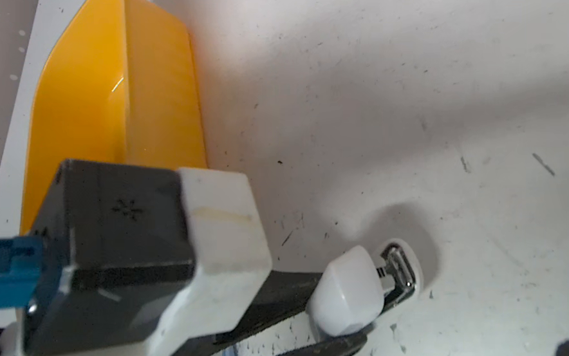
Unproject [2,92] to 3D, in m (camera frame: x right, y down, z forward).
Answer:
(-0.447, -0.140, 0.819)

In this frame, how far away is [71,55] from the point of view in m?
0.45

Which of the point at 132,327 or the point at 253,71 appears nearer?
the point at 132,327

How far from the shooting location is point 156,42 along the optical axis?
354mm

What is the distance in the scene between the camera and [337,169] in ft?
0.83

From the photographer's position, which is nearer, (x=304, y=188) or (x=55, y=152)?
(x=304, y=188)

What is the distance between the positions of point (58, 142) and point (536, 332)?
16.49 inches

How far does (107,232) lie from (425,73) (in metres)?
0.16

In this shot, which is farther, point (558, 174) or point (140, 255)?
point (558, 174)

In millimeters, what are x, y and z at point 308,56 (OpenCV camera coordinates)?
(17, -76, 286)

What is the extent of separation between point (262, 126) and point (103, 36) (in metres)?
0.21

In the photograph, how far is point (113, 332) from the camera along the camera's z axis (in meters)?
0.13

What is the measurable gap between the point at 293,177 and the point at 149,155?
92 millimetres

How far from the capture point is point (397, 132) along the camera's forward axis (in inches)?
8.86

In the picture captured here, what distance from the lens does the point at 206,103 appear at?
36.5 cm

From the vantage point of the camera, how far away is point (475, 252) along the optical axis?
18.5cm

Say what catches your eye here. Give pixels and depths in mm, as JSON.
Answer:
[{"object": "white stapler", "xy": [348, 290], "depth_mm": 183}]

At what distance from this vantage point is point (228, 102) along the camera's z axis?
0.34 metres
